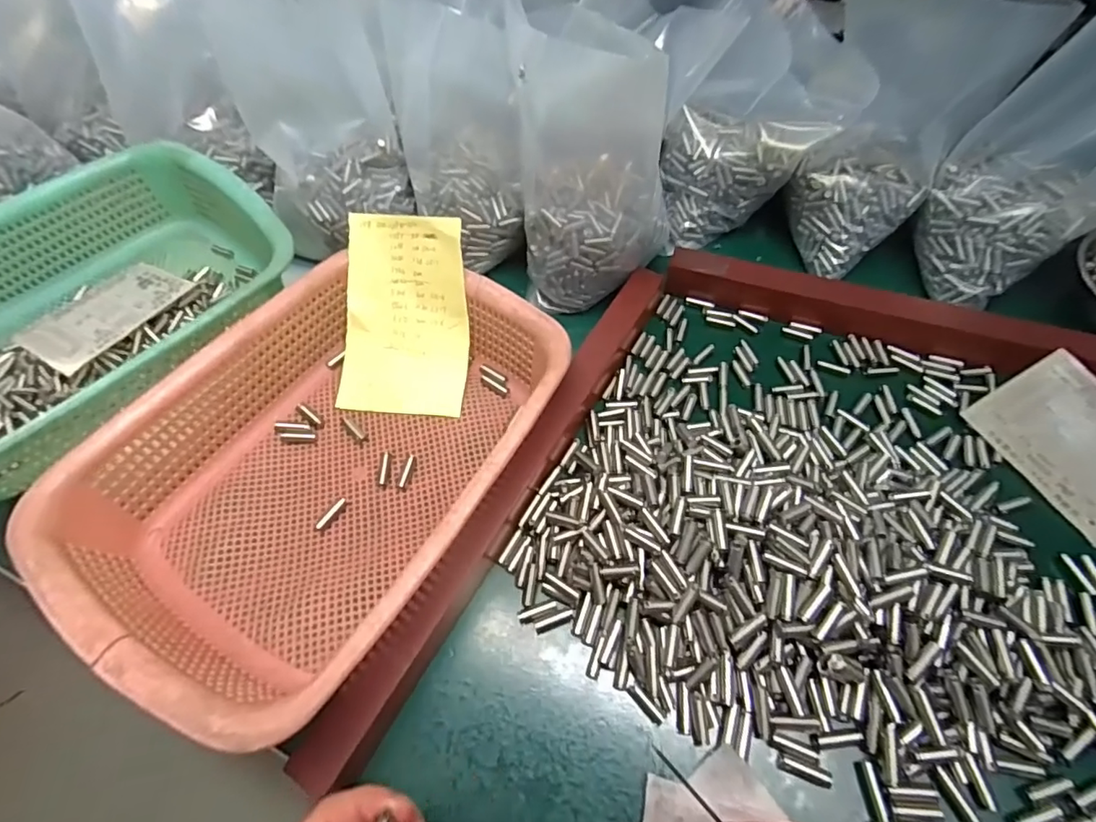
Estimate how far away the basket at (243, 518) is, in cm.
36.0
